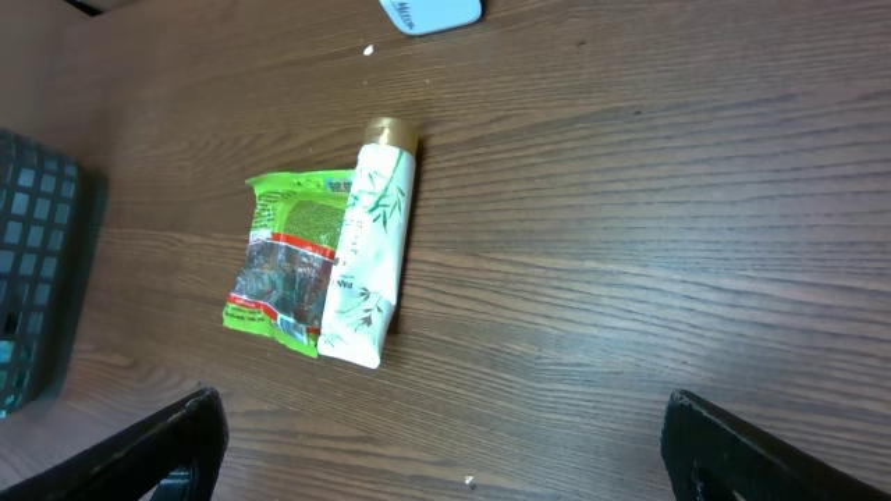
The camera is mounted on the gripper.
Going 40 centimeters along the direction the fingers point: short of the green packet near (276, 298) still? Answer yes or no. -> No.
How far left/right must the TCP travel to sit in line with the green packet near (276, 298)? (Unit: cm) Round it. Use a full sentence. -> I need to move sideways to line up with the green packet near (276, 298), and the move is 16 centimeters to the left.
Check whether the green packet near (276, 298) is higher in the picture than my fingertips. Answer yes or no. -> Yes.
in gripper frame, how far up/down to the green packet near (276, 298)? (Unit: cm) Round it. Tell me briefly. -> Move 15 centimeters down.
